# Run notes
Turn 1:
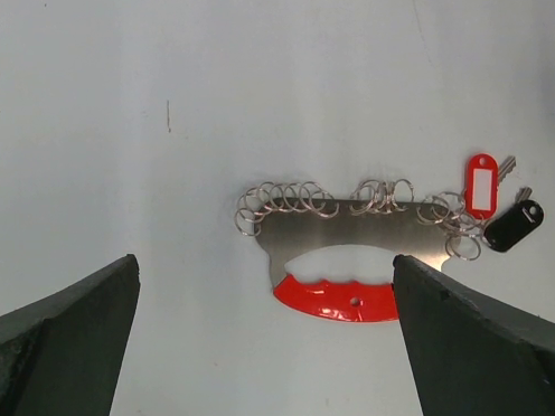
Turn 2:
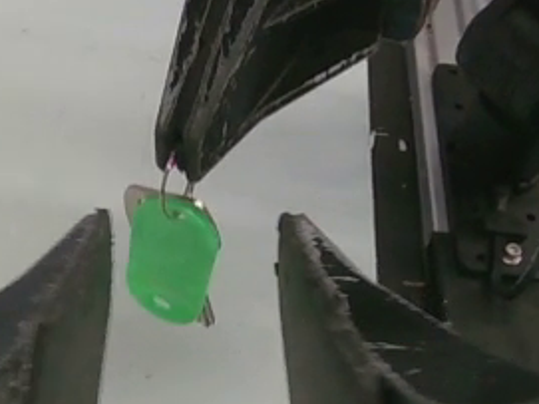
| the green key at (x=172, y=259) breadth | 2 centimeters. |
